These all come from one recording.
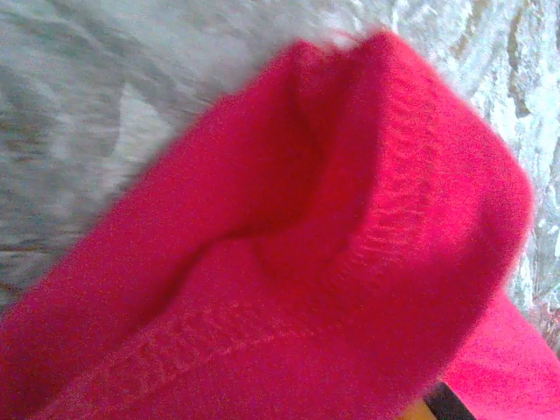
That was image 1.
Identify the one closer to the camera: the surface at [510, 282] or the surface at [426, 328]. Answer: Going with the surface at [426, 328].
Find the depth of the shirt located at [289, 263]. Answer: About 3.2 inches.
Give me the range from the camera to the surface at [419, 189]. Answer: Approximately 3.8 inches.
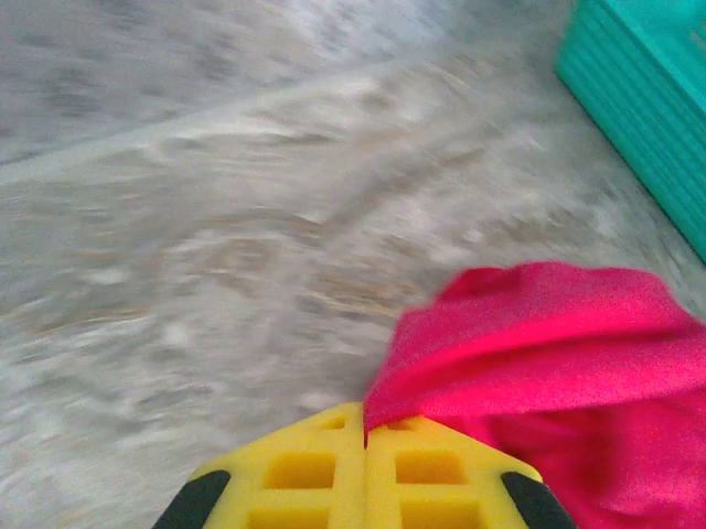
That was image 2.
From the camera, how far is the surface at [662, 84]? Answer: Somewhere near 13.9 inches.
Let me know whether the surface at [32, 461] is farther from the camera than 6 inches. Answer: Yep
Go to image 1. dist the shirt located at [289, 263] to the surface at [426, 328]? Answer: Around 1.8 inches.
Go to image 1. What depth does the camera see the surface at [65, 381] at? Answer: It's roughly 2.4 inches from the lens.
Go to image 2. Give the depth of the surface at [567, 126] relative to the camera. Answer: It's 17.5 inches away.
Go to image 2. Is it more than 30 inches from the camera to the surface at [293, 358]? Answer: Nope
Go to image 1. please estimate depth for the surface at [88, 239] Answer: It's 2.4 inches away.
